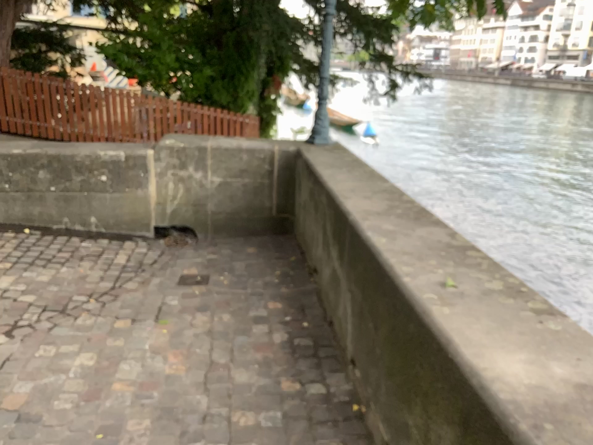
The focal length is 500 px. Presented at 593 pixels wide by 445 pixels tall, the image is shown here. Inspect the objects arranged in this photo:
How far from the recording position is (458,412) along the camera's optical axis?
1.23 meters

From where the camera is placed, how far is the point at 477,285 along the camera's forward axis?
167cm

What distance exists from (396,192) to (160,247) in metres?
2.06

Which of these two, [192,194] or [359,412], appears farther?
[192,194]

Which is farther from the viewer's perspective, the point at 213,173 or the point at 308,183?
the point at 213,173

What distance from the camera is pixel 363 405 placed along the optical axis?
2111 mm

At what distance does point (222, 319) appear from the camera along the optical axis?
285 cm

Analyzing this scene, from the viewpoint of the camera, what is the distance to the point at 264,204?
4355mm

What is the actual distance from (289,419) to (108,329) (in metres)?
1.21

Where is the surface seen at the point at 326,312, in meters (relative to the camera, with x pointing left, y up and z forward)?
(-0.21, -0.53, 2.96)

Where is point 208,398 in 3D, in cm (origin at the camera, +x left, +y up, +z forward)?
(36, -76, 215)

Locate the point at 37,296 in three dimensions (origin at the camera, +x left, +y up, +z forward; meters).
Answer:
(1.54, -0.45, 3.02)

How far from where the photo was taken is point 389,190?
2.97 m

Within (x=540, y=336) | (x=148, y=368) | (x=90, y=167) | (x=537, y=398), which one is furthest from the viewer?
(x=90, y=167)

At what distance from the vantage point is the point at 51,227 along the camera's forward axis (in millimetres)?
4148

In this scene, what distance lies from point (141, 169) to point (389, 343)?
9.75ft

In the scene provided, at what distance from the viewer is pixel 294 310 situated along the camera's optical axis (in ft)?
9.86

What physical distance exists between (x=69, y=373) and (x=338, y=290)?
135cm

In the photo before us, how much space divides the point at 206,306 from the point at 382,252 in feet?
4.77

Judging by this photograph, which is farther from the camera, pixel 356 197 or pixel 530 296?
pixel 356 197

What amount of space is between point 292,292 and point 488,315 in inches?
75.1

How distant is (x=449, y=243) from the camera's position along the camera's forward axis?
6.74 feet

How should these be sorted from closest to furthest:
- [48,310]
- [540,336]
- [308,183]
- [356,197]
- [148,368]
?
1. [540,336]
2. [148,368]
3. [356,197]
4. [48,310]
5. [308,183]
